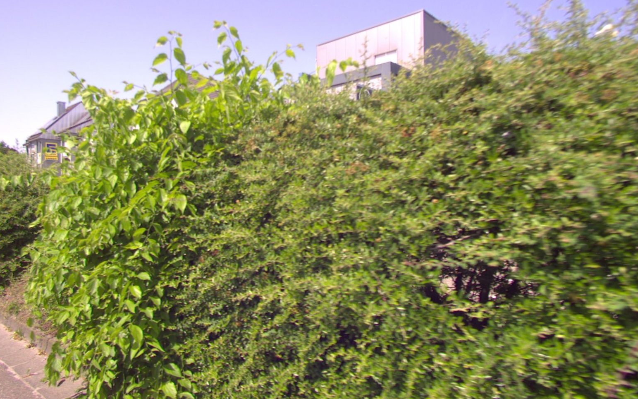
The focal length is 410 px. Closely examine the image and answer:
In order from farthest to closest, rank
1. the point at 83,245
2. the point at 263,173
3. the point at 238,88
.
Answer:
the point at 83,245
the point at 238,88
the point at 263,173

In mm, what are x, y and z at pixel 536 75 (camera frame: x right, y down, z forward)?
(787, -440, 1551)

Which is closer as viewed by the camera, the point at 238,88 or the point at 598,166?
the point at 598,166

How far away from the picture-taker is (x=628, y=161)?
3.77 feet

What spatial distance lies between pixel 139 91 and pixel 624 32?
2331 mm

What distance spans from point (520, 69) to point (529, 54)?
11 centimetres

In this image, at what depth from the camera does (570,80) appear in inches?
55.4

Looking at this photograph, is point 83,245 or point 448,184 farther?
point 83,245

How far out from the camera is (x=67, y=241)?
6648 mm

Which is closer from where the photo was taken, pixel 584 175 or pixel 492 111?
pixel 584 175

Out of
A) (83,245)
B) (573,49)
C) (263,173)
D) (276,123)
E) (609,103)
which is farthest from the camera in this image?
(276,123)

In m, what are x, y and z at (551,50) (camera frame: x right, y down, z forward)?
(0.85, -0.54, 1.58)

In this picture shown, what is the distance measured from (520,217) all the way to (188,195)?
1.77 meters

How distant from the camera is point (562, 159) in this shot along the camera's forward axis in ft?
4.31

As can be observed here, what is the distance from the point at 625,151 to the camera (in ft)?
4.03

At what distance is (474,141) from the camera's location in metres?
1.46

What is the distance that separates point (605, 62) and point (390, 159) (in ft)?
2.51

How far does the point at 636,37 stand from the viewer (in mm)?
1451

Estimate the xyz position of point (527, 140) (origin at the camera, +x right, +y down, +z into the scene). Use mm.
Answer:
(688, -193, 1419)

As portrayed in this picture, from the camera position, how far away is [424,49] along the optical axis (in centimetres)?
241

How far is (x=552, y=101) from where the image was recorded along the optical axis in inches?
56.3

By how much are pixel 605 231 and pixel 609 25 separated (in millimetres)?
897

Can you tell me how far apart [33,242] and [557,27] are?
648 cm
